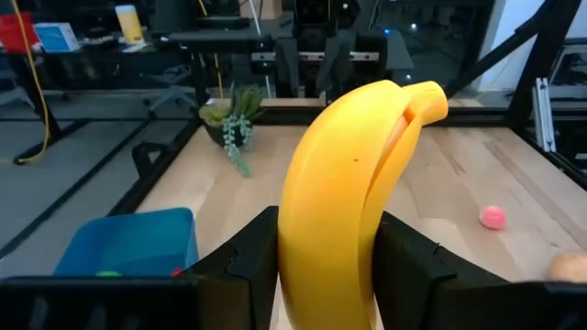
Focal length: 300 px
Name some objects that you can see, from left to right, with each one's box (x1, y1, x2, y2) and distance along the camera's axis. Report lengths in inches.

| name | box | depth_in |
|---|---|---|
| blue and white box | [34, 23, 80, 53] | 67.6 |
| blue plastic bin | [53, 208, 198, 277] | 14.4 |
| yellow cylindrical container | [116, 5, 144, 45] | 72.4 |
| potted succulent plant | [199, 83, 262, 177] | 22.1 |
| pink ball | [480, 206, 506, 230] | 15.7 |

